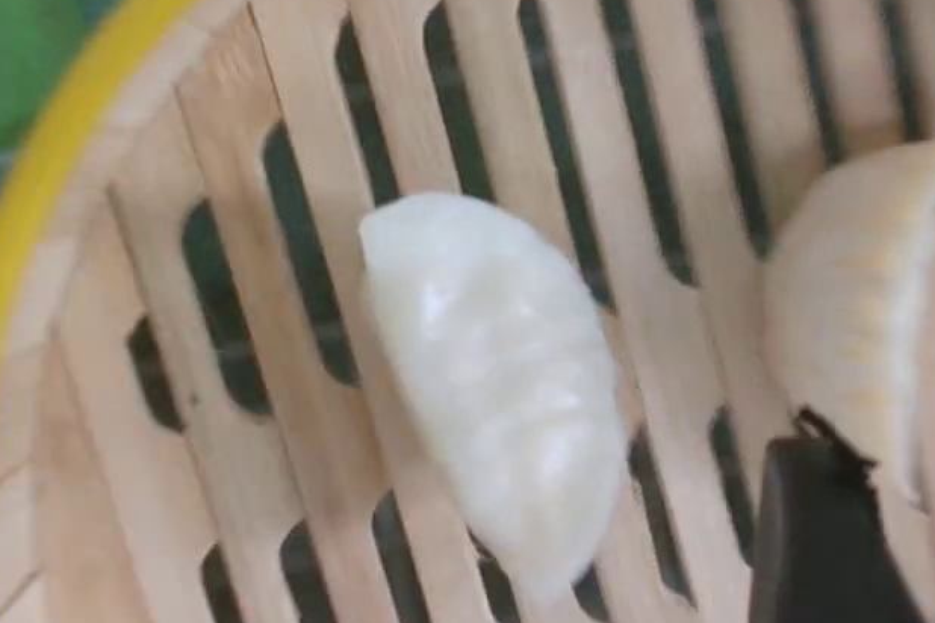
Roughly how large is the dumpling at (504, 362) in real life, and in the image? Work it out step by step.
Physical size ≈ 6.5 cm
Endpoints: (437, 194), (586, 567)
Size in pixels = sqrt((586 - 437)^2 + (567 - 194)^2) = 402 px
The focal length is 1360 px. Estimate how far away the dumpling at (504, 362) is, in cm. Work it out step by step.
Distance = focal length * physical size / size in pixels = 1360 * 6.5 / 402 = 22.0 cm
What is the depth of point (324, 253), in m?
0.23
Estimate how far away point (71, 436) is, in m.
0.22
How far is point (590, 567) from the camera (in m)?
0.24
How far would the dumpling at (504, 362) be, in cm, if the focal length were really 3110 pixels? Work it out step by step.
Distance = focal length * physical size / size in pixels = 3110 * 6.5 / 402 = 50.3 cm
